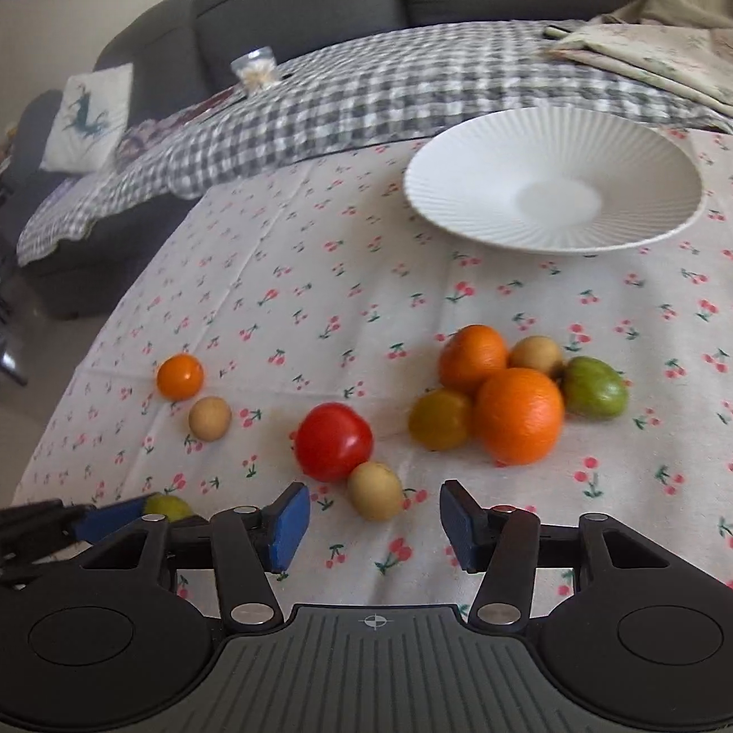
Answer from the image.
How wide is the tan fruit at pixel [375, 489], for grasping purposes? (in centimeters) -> Probably around 2.4 centimeters.
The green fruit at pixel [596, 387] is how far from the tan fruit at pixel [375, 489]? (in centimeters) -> It comes to 10.7 centimeters.
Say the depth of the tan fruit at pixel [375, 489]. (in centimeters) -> 17.9 centimeters from the camera.
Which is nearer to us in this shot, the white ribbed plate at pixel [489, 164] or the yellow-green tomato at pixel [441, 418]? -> The yellow-green tomato.
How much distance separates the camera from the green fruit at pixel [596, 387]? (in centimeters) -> I'd estimate 16.6 centimeters.
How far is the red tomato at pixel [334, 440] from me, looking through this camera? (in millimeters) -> 190 millimeters from the camera.
